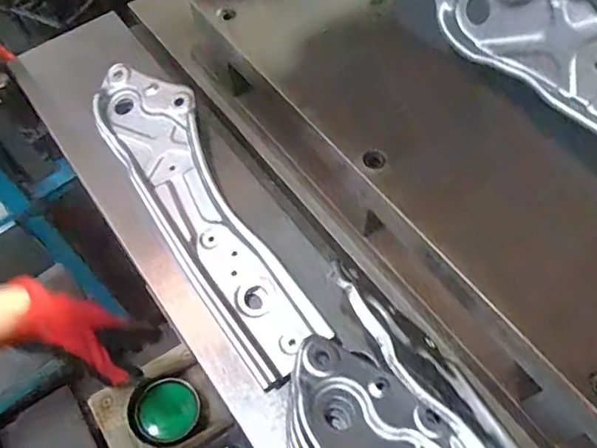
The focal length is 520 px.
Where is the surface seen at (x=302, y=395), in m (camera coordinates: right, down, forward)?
(0.003, 0.134, 0.411)

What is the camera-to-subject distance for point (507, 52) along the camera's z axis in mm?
455

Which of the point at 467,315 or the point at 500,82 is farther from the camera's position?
the point at 500,82

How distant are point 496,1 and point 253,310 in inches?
13.99

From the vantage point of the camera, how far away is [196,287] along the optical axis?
546 mm

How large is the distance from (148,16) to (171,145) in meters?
0.303

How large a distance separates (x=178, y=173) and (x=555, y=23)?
0.399 metres

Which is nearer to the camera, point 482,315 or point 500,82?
point 482,315

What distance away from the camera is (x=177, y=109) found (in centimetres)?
62.6

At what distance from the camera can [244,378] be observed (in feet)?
1.658

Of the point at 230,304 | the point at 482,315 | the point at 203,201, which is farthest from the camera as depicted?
the point at 203,201

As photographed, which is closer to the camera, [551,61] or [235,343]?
[551,61]

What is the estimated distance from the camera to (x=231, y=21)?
57.1cm

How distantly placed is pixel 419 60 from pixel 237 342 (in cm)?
35.2

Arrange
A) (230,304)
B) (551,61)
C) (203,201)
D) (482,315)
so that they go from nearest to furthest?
(551,61) < (482,315) < (230,304) < (203,201)

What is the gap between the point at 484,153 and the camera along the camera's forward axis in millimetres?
590

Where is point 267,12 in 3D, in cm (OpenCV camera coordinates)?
(-3.5, -23.5, 58.2)

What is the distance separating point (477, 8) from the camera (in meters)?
0.464

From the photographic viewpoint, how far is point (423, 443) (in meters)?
0.409

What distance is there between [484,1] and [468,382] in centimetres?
34.1

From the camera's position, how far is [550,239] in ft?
1.939

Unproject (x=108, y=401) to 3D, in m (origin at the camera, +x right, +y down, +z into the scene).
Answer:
(-0.224, 0.210, 0.620)

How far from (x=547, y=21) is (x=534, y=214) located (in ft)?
0.794
